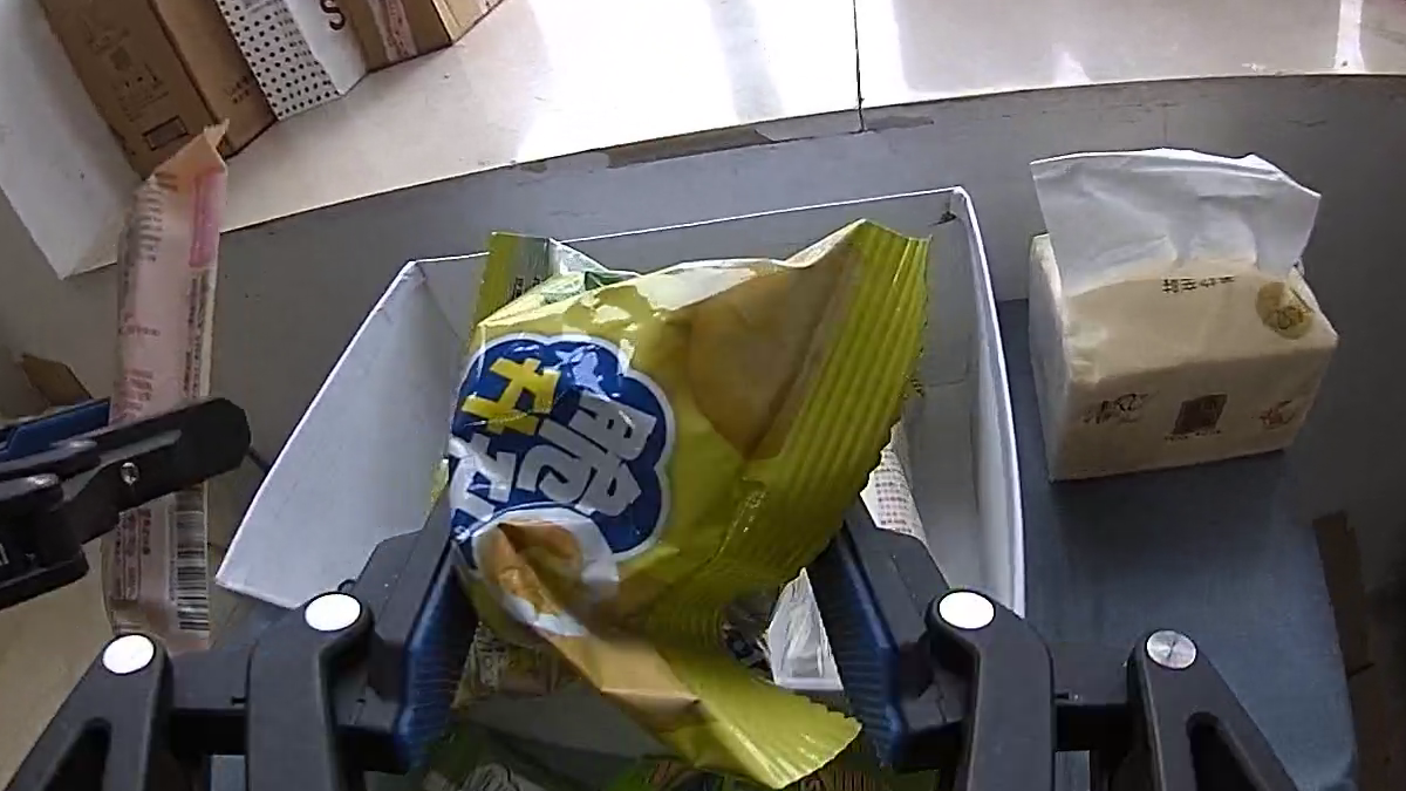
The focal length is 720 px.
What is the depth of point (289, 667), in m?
0.064
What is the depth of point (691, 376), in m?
0.093
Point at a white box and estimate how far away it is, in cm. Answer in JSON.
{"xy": [347, 484], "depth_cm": 32.0}
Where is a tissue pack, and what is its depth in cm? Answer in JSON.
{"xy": [1180, 342], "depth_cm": 22.8}
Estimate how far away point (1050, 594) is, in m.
0.246
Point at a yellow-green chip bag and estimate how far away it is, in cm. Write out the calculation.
Pixel: (659, 442)
Edges: (447, 444), (847, 509)
Size in the image = √((847 - 447)² + (509 - 444)²) = 405 px
Real size ≈ 5.5 cm
Depth = focal length × real size / size in the image = 720 × 5.5 / 405 = 9.8 cm
